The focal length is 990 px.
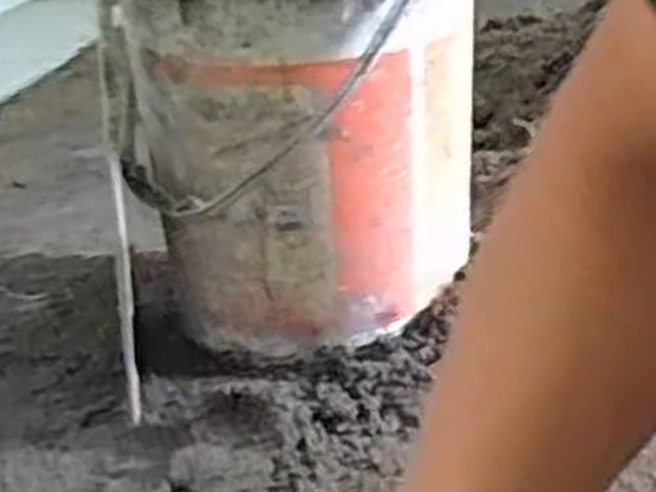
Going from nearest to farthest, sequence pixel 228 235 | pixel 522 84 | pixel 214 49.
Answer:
pixel 214 49, pixel 228 235, pixel 522 84

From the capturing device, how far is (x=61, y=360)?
88.2 centimetres

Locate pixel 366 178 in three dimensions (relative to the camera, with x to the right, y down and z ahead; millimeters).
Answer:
(29, -51, 743)

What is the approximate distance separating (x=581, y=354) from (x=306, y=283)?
0.453 metres

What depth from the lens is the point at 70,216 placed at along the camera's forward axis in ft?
4.290

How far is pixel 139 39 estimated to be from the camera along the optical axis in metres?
0.735

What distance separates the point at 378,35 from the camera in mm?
680

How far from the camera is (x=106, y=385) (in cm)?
83.5

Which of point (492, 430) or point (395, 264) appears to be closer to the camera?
point (492, 430)

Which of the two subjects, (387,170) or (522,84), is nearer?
(387,170)

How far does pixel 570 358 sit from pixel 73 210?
1070 mm

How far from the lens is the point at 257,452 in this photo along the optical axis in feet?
2.287

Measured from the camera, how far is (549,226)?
0.347 meters

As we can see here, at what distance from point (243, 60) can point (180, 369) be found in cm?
27.4

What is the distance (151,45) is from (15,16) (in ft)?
6.698

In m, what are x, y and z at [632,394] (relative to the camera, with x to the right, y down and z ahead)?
(0.107, 0.052, 0.347)

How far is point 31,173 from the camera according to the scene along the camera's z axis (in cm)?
142.7

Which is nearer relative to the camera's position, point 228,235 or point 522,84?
point 228,235

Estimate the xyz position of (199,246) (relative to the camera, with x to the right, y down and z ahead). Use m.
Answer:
(-0.102, 0.000, 0.796)

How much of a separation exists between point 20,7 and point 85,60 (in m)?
0.742

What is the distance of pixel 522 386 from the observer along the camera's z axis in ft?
1.122

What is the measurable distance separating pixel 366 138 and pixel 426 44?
3.26 inches

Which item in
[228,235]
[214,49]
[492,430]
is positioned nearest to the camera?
[492,430]
